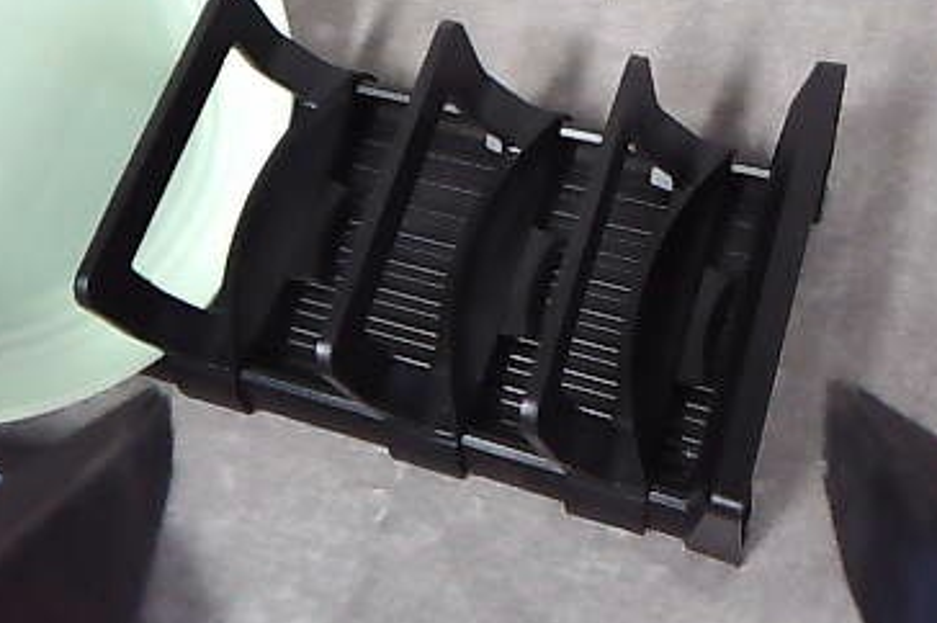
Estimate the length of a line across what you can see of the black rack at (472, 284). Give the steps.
Actual span ≈ 17.7 cm
Opposite edges: (129, 164), (787, 313)
Span in the image = √((787 - 129)² + (313 - 164)²) = 675 px
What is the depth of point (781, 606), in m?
0.315
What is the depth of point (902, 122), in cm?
36.9
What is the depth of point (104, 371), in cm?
33.7
